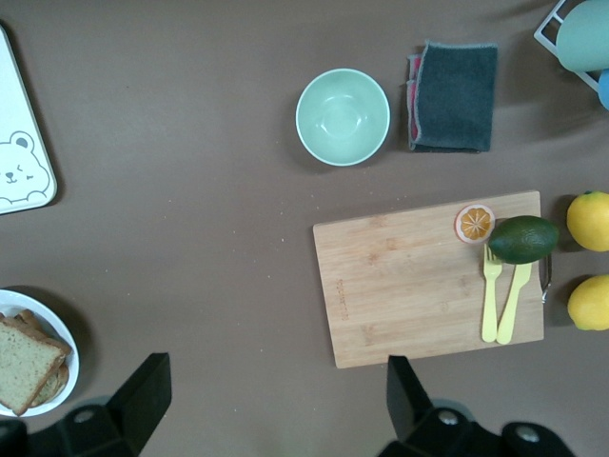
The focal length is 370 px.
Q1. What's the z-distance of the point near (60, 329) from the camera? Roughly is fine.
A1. 58 cm

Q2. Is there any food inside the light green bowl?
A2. No, it is empty.

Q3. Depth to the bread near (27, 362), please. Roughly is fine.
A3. 56 cm

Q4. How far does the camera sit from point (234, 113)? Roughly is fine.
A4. 52 cm

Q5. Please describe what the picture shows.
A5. The picture shows a grey-brown tabletop viewed from above, with a wooden cutting board holding an avocado, a citrus slice and yellow utensils, surrounded by a bowl, folded cloths, lemons, a plate of bread, a white item with a bear drawing and part of a rack, while black robotic grippers appear at the bottom edge.

